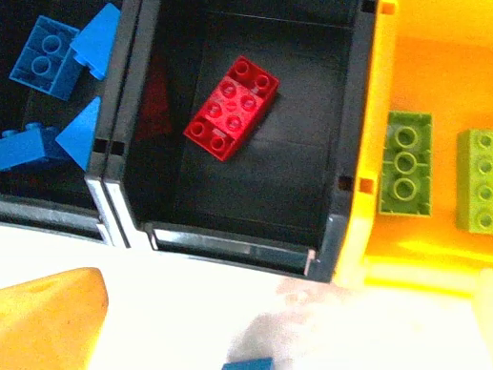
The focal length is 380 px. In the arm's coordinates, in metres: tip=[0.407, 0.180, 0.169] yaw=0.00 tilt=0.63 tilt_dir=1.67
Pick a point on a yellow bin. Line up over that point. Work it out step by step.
Yellow bin: pixel (460, 8)
Spot straight below the gripper: (304, 244)
Gap right in the image ≈ 0.092 m
Gap up in the image ≈ 0.134 m
Image right, in the arm's axes = (cos(yaw), sin(yaw)) = (cos(0.00), sin(0.00)) = (1.000, 0.000)
Image up, in the arm's axes = (-sin(yaw), cos(yaw)) = (0.000, 1.000)
Move = gap right × image right + gap up × image up = 0.092 × (1.000, 0.000) + 0.134 × (0.000, 1.000) = (0.092, 0.134) m
New position = tip + move = (0.407, 0.180) + (0.092, 0.134) = (0.499, 0.314) m
Distance to move = √(0.092² + 0.134²) = 0.163 m
Lined up before moving (within 0.02 m)? 0.163 ≥ 0.02, so no
